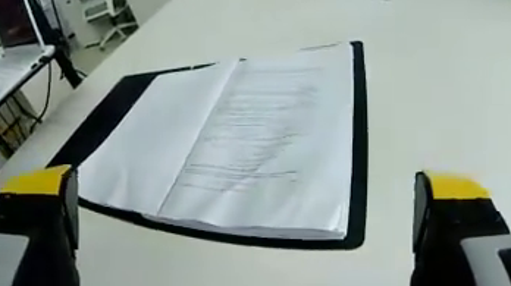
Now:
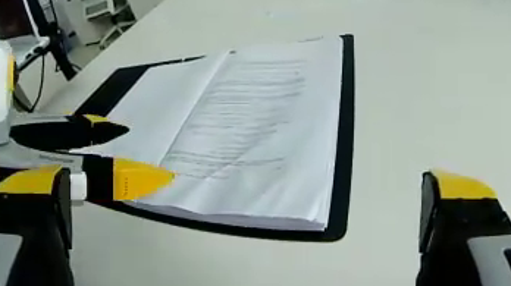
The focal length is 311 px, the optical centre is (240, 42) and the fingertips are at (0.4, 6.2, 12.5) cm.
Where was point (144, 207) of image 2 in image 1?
[163, 220]
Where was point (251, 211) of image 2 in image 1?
[272, 223]
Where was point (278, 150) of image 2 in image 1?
[295, 161]
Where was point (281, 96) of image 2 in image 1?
[295, 105]
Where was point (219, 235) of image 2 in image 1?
[238, 246]
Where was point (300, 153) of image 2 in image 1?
[316, 164]
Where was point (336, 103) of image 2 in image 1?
[350, 112]
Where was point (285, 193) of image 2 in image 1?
[305, 204]
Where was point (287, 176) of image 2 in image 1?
[305, 187]
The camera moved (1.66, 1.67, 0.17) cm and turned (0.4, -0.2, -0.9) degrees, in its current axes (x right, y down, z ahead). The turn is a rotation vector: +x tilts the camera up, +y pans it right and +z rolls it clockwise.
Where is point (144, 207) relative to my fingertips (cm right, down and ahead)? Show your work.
Same point in image 1: (163, 220)
Lens distortion: too large to triangulate
Depth: about 27.2 cm
Right of the camera: about -9.7 cm
Down from the camera: about 16.8 cm
From the fingertips = (right, down, depth) - fingertips = (-9.7, 16.8, 27.2) - (0.4, 6.2, 12.5) = (-10.1, 10.6, 14.7) cm
Between the fingers? no
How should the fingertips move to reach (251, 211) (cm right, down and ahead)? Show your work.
Same point in image 1: (272, 223)
Lens distortion: too large to triangulate
Depth: about 22.5 cm
Right of the camera: about 0.9 cm
Down from the camera: about 13.8 cm
From the fingertips = (right, down, depth) - fingertips = (0.9, 13.8, 22.5) - (0.4, 6.2, 12.5) = (0.5, 7.6, 10.0) cm
Between the fingers? no
